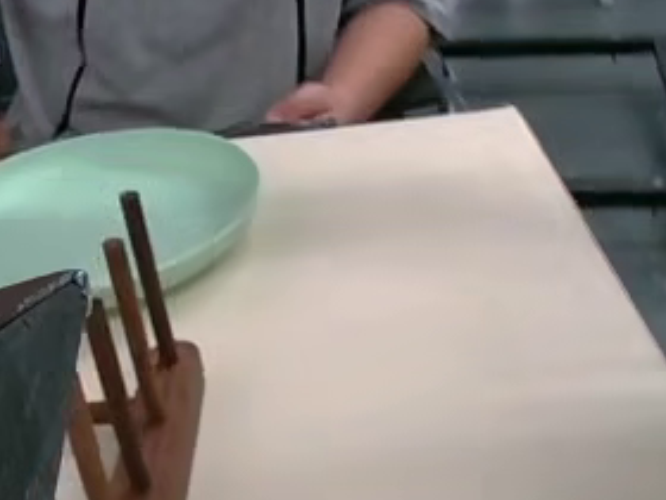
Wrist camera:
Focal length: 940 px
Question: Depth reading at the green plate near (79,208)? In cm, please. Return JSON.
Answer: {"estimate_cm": 55.3}

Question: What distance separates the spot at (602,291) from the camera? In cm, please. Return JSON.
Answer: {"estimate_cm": 43.9}

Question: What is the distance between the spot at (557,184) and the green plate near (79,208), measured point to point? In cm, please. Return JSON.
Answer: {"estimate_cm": 27.9}

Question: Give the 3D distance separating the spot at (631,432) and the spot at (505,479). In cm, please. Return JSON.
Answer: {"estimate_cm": 5.4}

